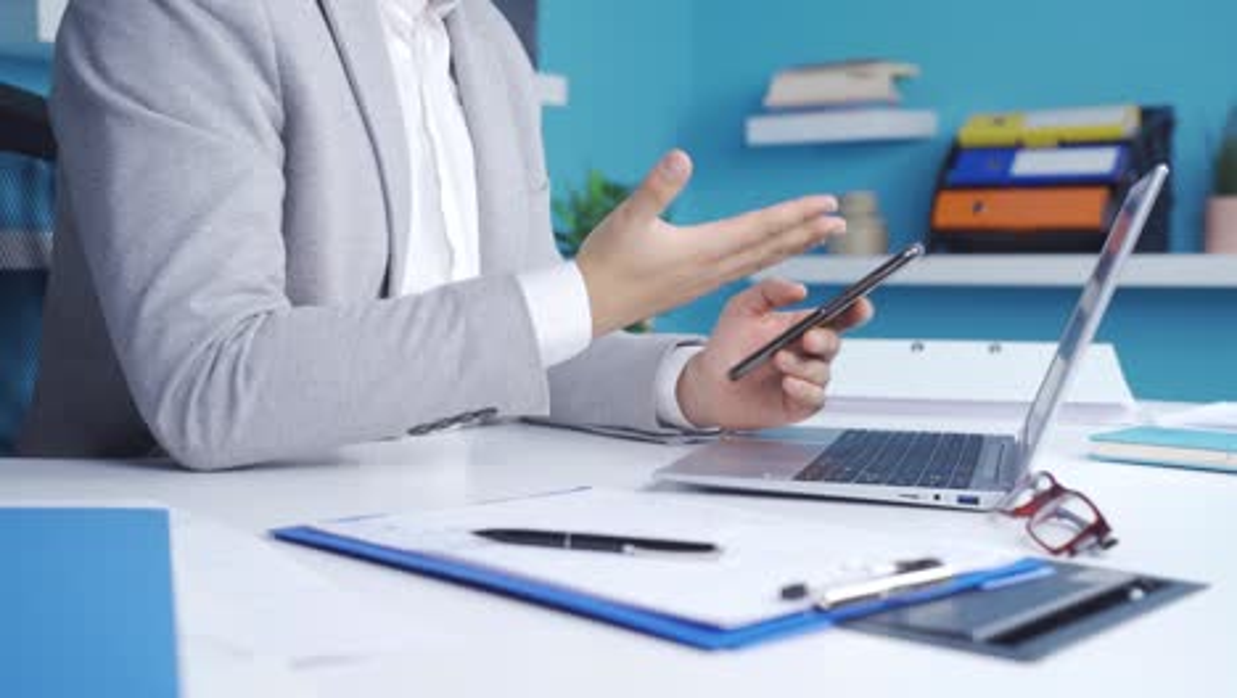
Tell me how long the black smartphone @ [825, 310] is, end to end. Report lengths in m. Digits only.
=> 0.15
Tell me how long the black pen @ [598, 543] is, end to end. Report lengths in m. Digits only.
=> 0.12
Tell me how long the laptop is, end to end. Report lengths in m. Digits only.
=> 0.36
What's the range from the camera to the laptop? Report lengths in m. Digits only.
=> 1.52
I'm trying to tell which is farther from the camera, the black smartphone @ [825, 310] or the clipboard @ [638, 580].
=> black smartphone
